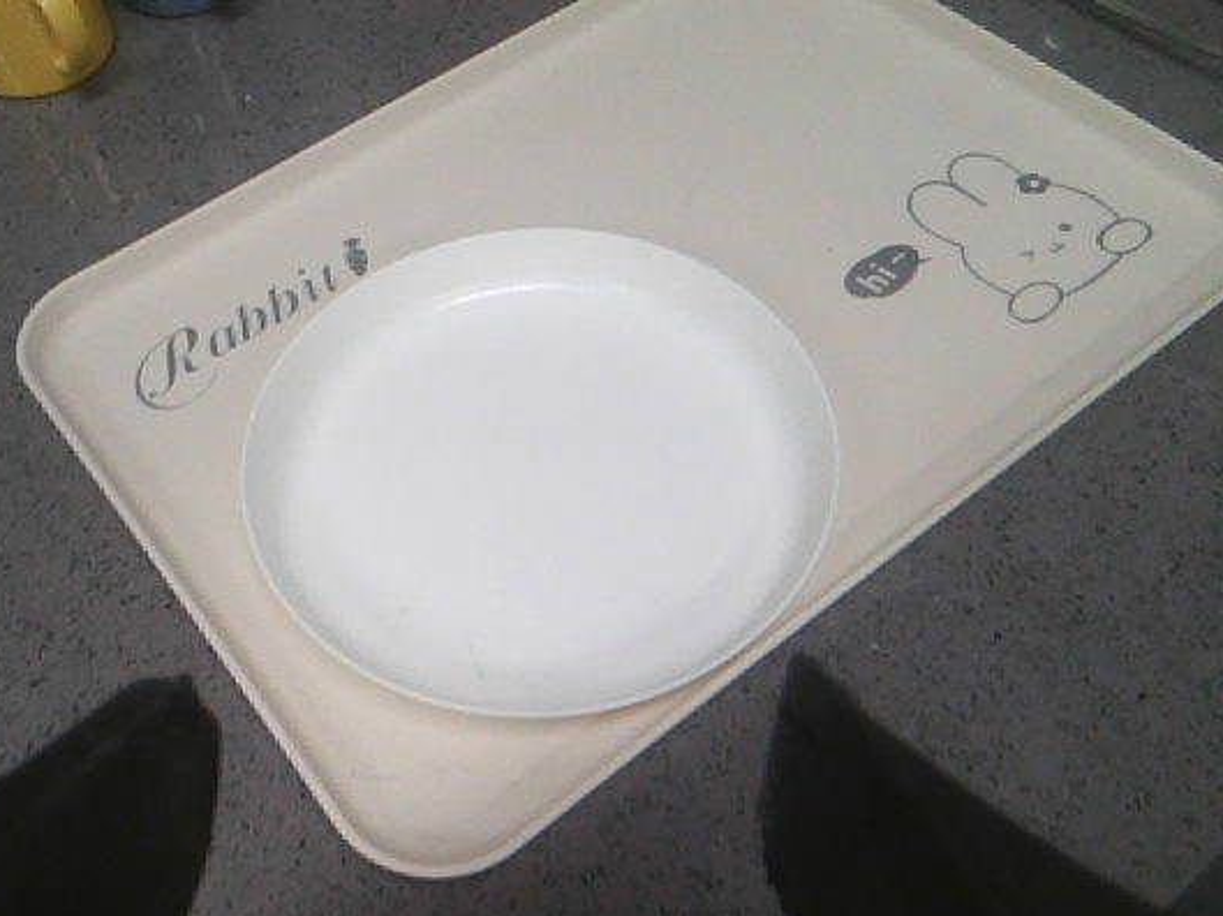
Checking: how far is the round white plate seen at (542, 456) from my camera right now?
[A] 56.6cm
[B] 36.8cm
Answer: B
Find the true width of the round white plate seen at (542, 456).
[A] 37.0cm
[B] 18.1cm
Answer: B
